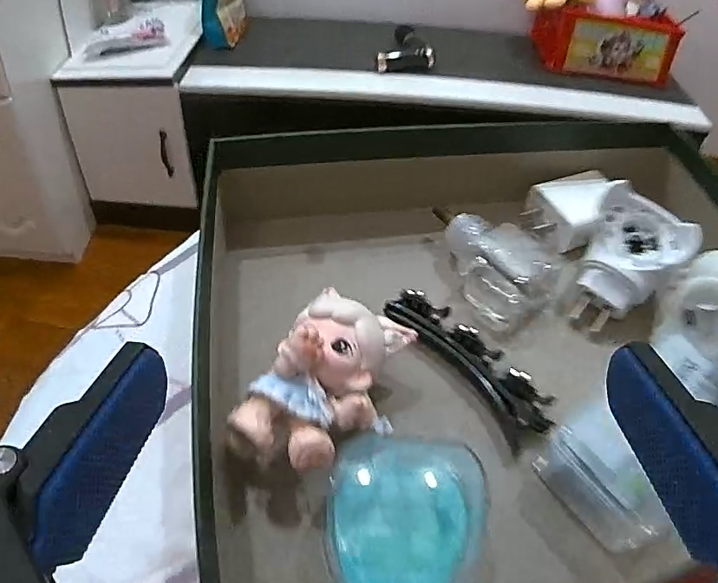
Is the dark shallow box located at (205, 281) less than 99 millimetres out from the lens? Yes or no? no
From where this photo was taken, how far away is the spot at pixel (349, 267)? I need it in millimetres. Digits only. 273
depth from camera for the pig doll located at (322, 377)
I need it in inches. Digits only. 7.8
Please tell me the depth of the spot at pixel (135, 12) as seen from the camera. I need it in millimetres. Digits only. 1099
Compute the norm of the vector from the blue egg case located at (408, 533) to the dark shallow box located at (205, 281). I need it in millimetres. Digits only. 123
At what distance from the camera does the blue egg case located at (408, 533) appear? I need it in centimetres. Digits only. 18.6
